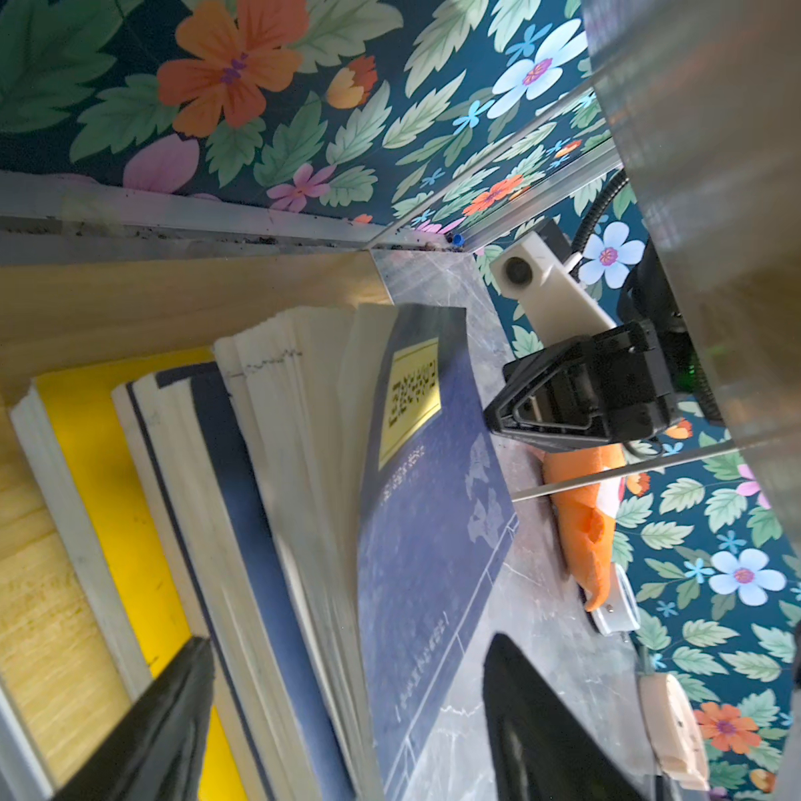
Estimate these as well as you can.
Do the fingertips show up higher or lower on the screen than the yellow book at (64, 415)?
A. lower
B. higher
A.
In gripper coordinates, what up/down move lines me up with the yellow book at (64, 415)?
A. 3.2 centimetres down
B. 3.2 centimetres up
B.
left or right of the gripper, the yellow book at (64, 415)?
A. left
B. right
A.
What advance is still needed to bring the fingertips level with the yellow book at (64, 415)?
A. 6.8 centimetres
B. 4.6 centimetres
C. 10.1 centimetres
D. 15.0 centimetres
B.
